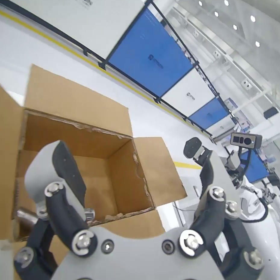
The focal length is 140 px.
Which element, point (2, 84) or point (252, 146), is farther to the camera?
point (2, 84)

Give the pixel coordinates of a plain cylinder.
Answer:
(24, 214)

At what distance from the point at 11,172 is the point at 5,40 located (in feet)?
6.37

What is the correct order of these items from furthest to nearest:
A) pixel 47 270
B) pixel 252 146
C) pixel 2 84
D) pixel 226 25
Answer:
pixel 226 25 > pixel 2 84 > pixel 252 146 > pixel 47 270

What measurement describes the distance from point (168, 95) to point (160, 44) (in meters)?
1.23

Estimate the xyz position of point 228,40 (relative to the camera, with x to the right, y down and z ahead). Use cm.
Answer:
(305.6, -346.9, 493.8)

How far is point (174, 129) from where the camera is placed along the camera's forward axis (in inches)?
135.42

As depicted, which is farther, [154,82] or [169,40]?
[154,82]

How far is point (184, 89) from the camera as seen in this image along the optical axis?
3518mm

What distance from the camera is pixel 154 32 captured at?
7.617 feet

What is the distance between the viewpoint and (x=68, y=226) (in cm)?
6.0

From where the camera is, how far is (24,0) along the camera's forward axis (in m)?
1.52

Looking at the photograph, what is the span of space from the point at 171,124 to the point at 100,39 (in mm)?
2208

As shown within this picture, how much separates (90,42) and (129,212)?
8.167 feet

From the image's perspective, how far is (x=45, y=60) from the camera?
1.61m

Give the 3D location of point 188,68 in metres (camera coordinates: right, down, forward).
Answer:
(1.012, -1.509, 3.068)

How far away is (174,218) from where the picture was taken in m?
0.66

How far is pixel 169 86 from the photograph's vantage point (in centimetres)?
331.2
